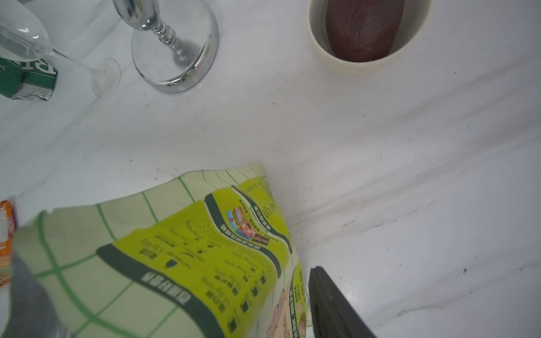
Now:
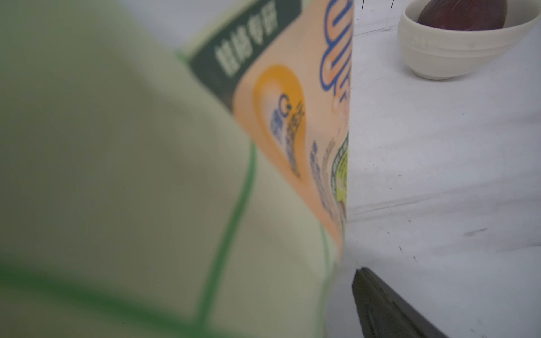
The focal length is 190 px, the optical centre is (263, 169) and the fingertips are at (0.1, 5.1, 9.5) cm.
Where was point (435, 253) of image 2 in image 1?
[325, 240]
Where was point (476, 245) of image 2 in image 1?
[346, 231]
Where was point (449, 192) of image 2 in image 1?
[339, 197]
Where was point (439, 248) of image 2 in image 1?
[327, 237]
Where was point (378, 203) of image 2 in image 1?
[297, 213]
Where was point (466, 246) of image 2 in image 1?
[341, 233]
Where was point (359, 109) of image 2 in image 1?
[284, 121]
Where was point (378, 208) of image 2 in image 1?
[297, 217]
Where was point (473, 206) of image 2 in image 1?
[351, 205]
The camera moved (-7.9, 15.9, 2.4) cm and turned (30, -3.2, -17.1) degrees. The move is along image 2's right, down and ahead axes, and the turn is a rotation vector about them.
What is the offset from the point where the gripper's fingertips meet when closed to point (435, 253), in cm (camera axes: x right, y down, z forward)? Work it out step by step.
Match in image 1: (325, 240)
Lens distortion: small
Corrected for the turn = (325, 240) rotated by (-30, 3.2, 17.1) degrees = (316, 434)
Parallax in y = 434 - 253 = 181 px
Pixels from centre = 434 - 169 = 265 px
Depth = (focal length * move down - pixels from centre * move ahead) / parallax = (190 * 15.9 - 265 * 2.4) / 181 = (3021 - 636) / 181 = 2385 / 181 = 13.2 cm
Right of the camera ~ 12.0 cm
Down from the camera ~ 5.4 cm
Offset = (right, down, depth) - fingertips = (12.0, 5.4, 13.2) - (0.1, 5.1, 9.5) = (11.9, 0.3, 3.7) cm
Between the fingers? no
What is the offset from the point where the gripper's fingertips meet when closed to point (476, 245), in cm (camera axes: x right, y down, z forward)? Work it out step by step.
Match in image 1: (346, 231)
Lens distortion: small
Corrected for the turn = (346, 231) rotated by (-30, 3.2, 17.1) degrees = (350, 427)
Parallax in y = 427 - 245 = 182 px
Pixels from centre = 427 - 169 = 258 px
Depth = (focal length * move down - pixels from centre * move ahead) / parallax = (190 * 15.9 - 258 * 2.4) / 182 = (3021 - 619.2) / 182 = 2401.8 / 182 = 13.2 cm
Right of the camera ~ 14.9 cm
Down from the camera ~ 4.9 cm
Offset = (right, down, depth) - fingertips = (14.9, 4.9, 13.2) - (0.1, 5.1, 9.5) = (14.8, -0.2, 3.7) cm
Between the fingers? no
